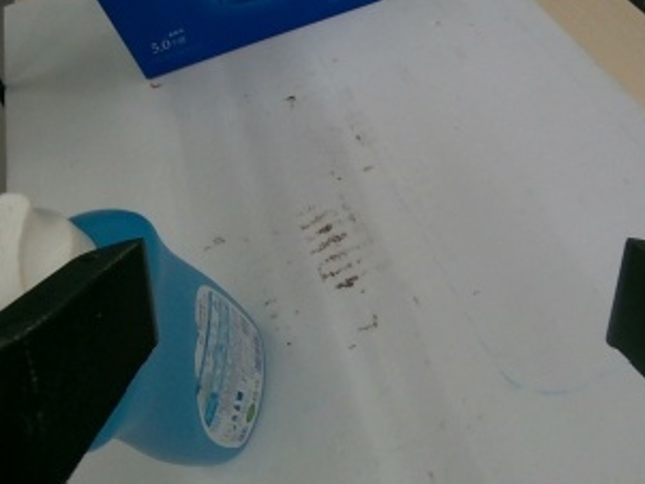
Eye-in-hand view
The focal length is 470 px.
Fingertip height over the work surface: 7.7 in
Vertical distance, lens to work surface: 11.7 in
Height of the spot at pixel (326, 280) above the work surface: 0.0 in
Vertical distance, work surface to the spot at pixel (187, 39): 1.1 in
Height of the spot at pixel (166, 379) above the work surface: 4.7 in
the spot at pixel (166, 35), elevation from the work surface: 1.5 in
